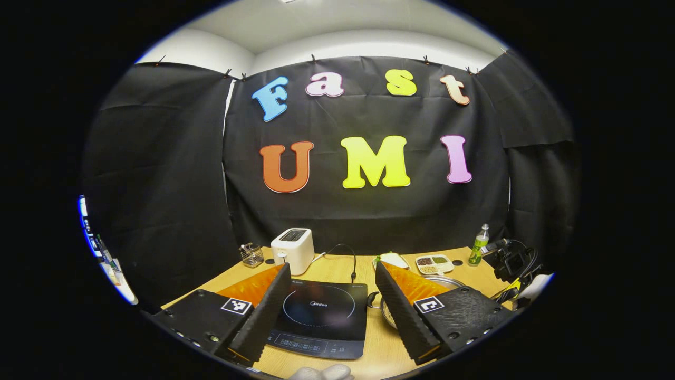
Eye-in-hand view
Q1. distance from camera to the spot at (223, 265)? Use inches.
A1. 30.3

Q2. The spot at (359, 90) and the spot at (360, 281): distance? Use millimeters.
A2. 1040

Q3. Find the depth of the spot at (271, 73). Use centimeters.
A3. 80.7

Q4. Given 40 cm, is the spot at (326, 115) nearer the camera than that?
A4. no

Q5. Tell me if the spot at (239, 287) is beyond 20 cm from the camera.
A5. no

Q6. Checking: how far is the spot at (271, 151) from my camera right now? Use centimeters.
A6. 84.6

